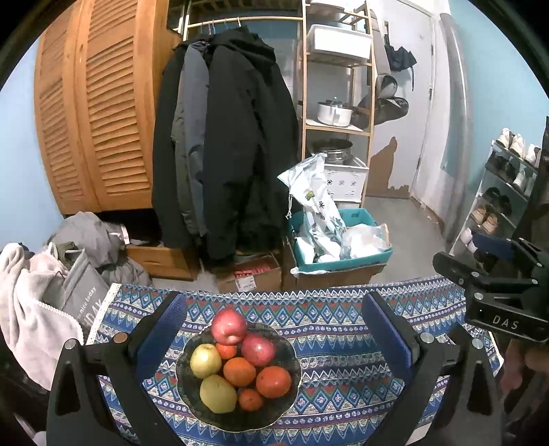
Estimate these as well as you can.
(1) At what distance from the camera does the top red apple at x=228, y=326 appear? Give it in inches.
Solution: approximately 13.9in
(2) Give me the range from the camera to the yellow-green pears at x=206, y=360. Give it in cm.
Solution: approximately 32.8cm
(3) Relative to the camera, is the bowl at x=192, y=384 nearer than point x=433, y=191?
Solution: yes
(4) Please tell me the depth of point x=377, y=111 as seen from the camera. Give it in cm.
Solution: approximately 72.9cm
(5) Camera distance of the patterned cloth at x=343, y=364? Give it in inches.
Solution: approximately 14.2in
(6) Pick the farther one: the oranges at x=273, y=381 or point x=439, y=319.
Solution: point x=439, y=319
